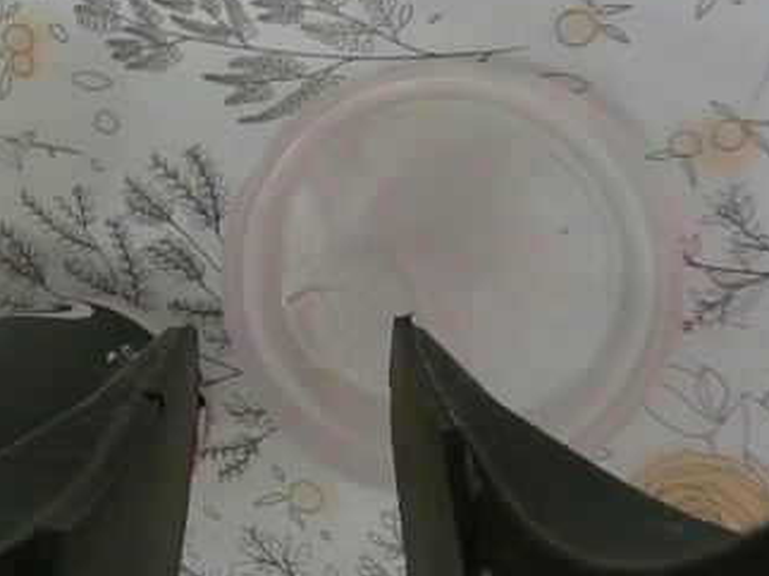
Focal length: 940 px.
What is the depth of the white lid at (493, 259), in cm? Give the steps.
Actual size ~ 9.8 cm
Edges: (227, 307), (666, 229)
Size in the image = sqrt((666 - 227)**2 + (307 - 229)**2) = 446 px
Depth = focal length * actual size / size in the image = 940 * 9.8 / 446 = 20.7 cm
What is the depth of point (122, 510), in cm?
8.6
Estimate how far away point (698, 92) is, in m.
0.20
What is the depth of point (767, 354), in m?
0.21
